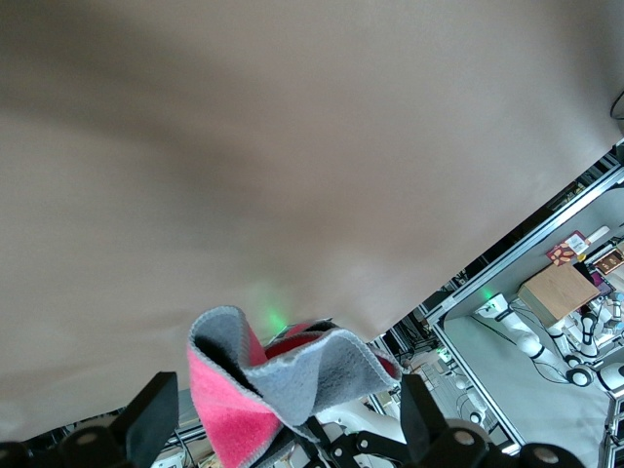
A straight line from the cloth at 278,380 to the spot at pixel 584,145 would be 1211 mm long.
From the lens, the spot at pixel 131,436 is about 114 mm away.
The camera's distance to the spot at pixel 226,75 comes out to 354 mm.
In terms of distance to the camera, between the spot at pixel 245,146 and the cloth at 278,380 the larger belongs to the spot at pixel 245,146.
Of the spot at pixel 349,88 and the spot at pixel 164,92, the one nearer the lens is the spot at pixel 164,92.
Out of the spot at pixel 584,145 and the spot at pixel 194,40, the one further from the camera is the spot at pixel 584,145.
